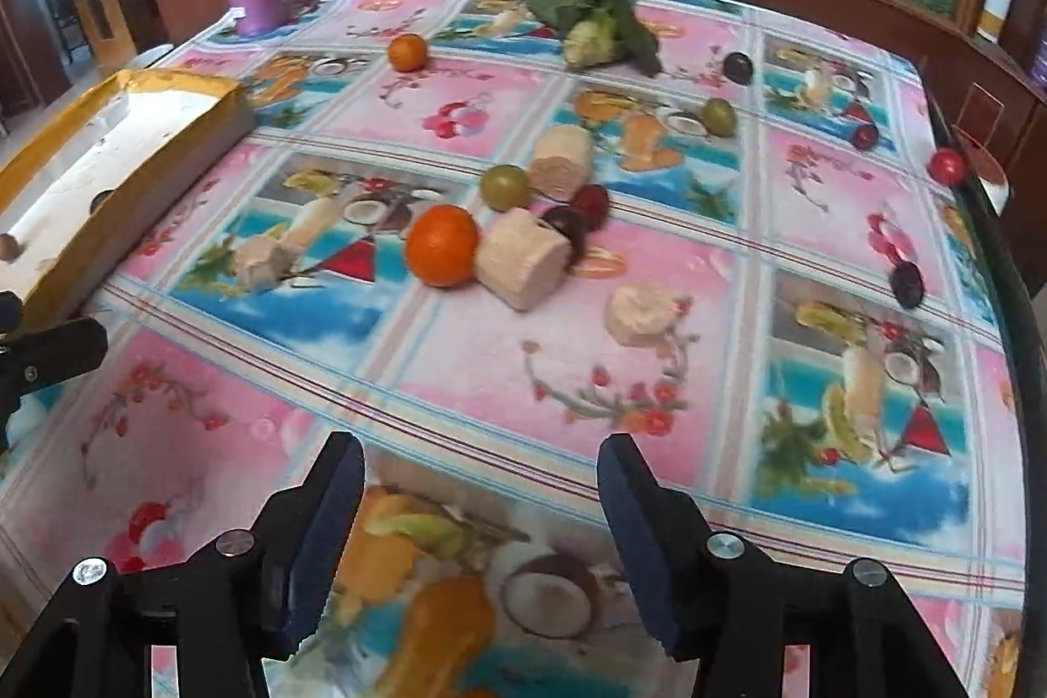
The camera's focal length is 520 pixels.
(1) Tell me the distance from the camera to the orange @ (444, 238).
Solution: About 21 centimetres.
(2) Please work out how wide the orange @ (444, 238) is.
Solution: About 3 centimetres.
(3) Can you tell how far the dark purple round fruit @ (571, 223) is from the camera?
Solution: About 22 centimetres.
